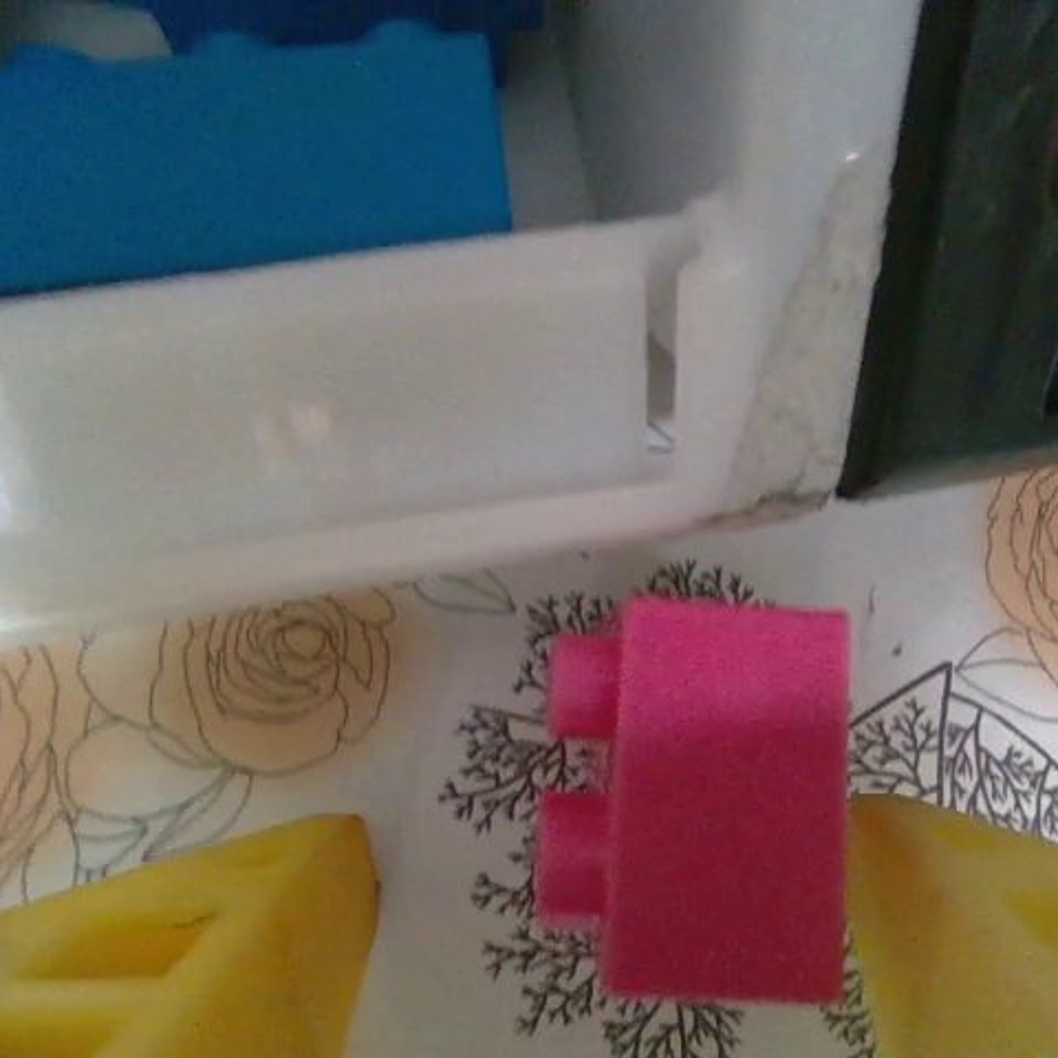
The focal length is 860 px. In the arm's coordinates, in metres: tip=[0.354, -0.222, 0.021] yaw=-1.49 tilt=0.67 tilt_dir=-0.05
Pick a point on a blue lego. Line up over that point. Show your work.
Blue lego: at (76, 170)
Going straight down, the gripper lands at: (605, 844)
Gap right in the image ~ -0.046 m
Gap up in the image ~ 0.058 m
Image right, in the arm's axes = (cos(yaw), sin(yaw)) = (cos(-1.49), sin(-1.49)) = (0.081, -0.997)
Image up, in the arm's axes = (-sin(yaw), cos(yaw)) = (0.997, 0.081)
Move = gap right * image right + gap up * image up = -0.046 * (0.081, -0.997) + 0.058 * (0.997, 0.081) = (0.054, 0.051) m
Goal = tip + move = (0.354, -0.222) + (0.054, 0.051) = (0.408, -0.171) m
Distance to move = sqrt(0.054**2 + 0.051**2) = 0.074 m
Lined up already (within 0.02 m)? 0.074 >= 0.02, so no
